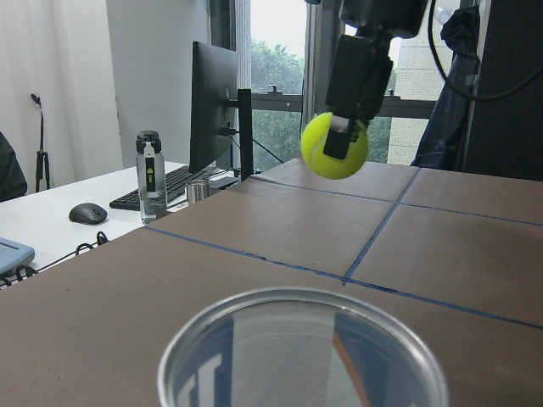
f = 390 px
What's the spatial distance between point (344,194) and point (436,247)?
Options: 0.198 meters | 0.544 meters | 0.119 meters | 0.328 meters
0.328 meters
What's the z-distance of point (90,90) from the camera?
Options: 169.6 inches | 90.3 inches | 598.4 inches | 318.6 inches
90.3 inches
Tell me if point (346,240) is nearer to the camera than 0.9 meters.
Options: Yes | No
Yes
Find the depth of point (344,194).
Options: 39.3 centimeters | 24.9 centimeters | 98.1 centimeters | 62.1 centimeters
98.1 centimeters
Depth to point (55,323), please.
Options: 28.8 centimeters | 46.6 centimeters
46.6 centimeters
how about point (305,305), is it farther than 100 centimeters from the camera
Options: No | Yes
No
